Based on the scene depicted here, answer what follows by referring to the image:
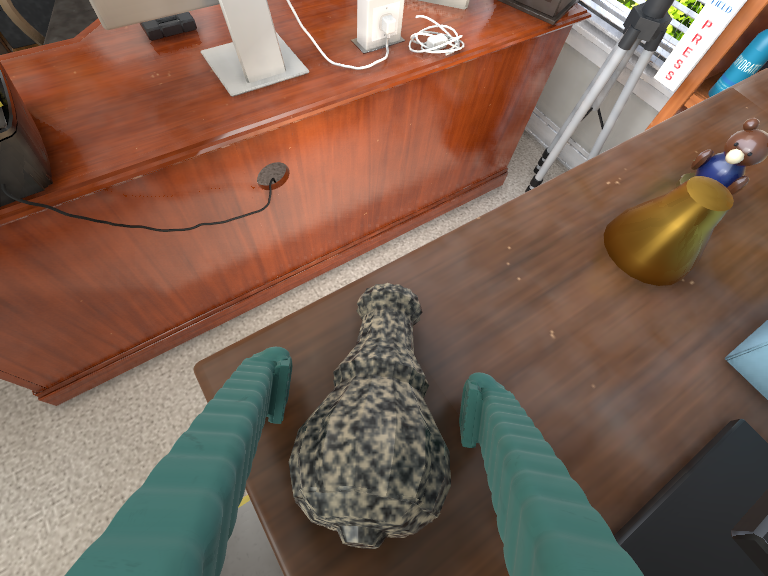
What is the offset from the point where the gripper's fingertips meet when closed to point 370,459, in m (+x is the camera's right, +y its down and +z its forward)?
(-0.001, 0.014, -0.081)

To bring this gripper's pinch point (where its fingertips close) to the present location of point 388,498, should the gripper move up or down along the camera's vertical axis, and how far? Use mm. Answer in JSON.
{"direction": "down", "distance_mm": 33}

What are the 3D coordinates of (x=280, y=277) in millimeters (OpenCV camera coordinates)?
(-375, -38, 1443)

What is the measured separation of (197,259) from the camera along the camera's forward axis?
1.14m

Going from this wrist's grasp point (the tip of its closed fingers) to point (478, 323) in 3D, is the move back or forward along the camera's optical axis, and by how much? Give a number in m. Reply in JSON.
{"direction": "forward", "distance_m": 0.070}

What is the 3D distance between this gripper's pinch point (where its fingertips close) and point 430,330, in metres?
0.09

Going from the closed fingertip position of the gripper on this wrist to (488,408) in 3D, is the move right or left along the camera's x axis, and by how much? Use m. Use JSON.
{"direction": "right", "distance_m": 0.067}

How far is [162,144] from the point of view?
2.723 ft

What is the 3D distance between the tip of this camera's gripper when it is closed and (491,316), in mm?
139

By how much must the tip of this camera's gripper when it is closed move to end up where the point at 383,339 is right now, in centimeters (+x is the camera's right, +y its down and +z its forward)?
(0.5, -4.0, -0.5)

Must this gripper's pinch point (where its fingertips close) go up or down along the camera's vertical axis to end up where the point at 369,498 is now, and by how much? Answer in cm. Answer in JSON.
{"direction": "down", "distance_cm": 3.2}

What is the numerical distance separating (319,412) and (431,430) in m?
0.07

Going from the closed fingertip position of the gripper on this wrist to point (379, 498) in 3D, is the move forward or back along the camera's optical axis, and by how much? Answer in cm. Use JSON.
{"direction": "back", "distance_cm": 8.4}

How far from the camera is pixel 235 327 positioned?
1450 millimetres

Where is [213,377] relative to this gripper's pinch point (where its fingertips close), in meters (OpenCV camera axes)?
(-0.132, -0.005, 0.030)

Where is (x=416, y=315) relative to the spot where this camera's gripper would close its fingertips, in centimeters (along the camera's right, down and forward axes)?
(3.2, -5.5, 3.1)

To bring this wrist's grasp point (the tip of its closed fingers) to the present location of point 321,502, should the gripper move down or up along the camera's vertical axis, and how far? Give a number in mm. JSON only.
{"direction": "down", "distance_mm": 39}

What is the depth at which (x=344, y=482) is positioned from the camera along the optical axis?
20.9 centimetres

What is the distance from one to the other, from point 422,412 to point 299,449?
7.8cm

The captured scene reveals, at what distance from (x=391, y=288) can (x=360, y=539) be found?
0.556 feet
